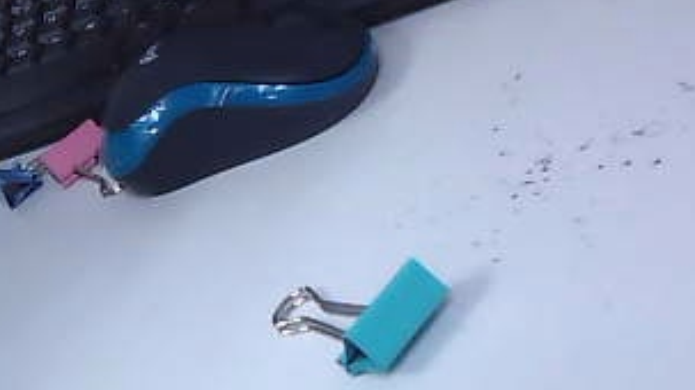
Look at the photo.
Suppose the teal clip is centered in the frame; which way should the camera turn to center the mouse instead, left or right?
left
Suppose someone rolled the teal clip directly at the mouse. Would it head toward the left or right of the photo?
left
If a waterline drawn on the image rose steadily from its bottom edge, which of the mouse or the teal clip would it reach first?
the teal clip
